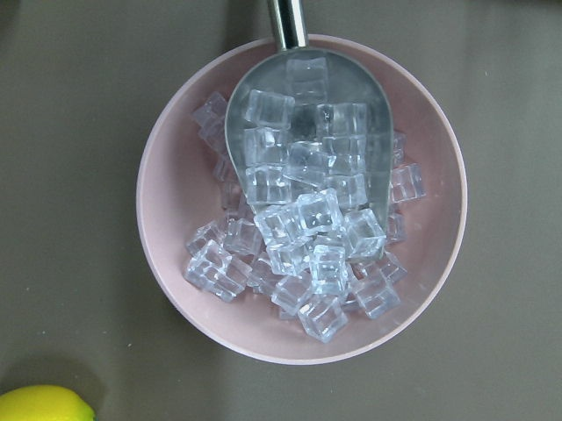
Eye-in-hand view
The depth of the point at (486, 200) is 34.5cm.
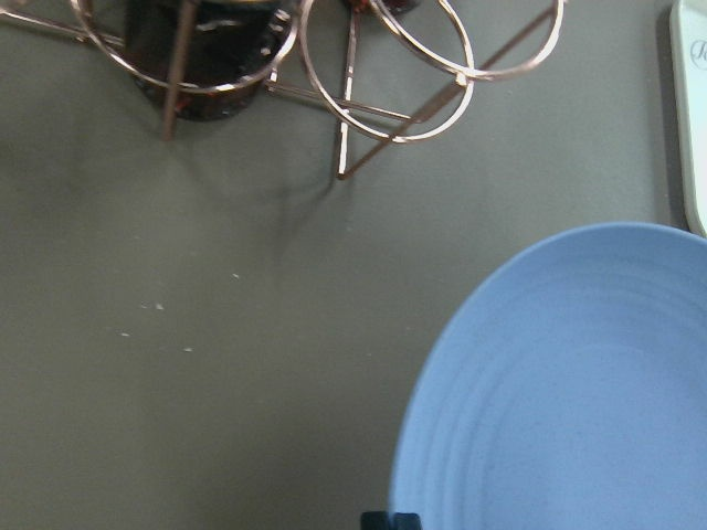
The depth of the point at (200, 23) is 16.4cm.
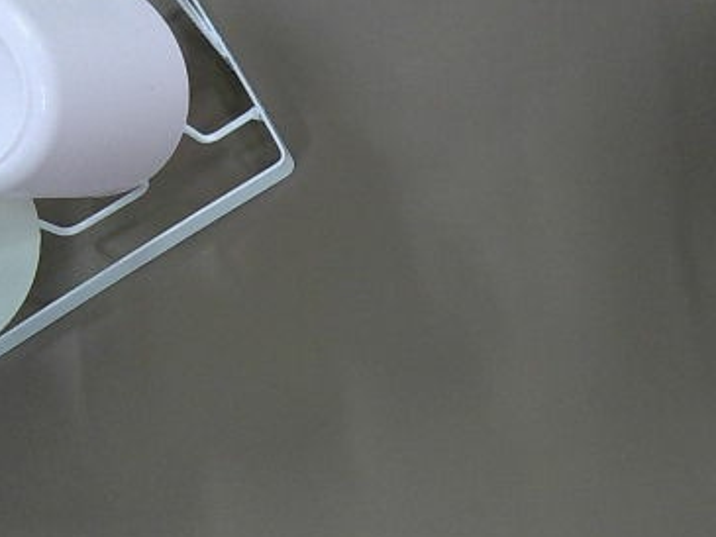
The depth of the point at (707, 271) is 35.5cm.
